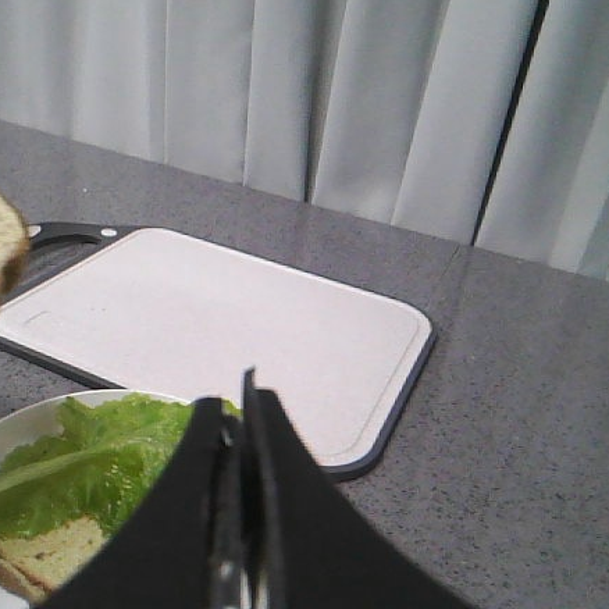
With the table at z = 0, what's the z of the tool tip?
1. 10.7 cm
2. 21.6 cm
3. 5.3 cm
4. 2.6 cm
2
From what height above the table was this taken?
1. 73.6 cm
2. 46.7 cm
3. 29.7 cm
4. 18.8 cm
3
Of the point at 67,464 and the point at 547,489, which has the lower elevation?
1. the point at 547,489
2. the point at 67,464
1
